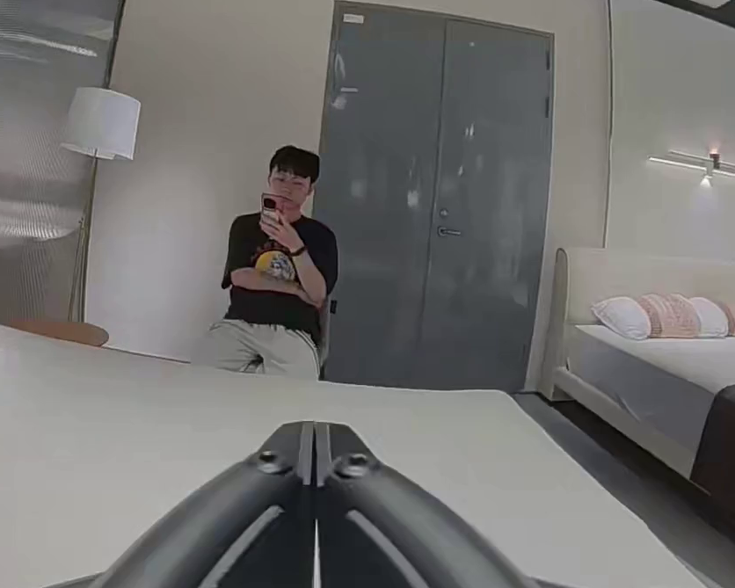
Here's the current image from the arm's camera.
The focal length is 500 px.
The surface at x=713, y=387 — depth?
~1589 mm
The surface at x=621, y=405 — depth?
~2195 mm
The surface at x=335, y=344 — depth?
~2967 mm
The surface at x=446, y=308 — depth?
~3009 mm
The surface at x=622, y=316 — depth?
~2557 mm
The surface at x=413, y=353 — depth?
~3029 mm
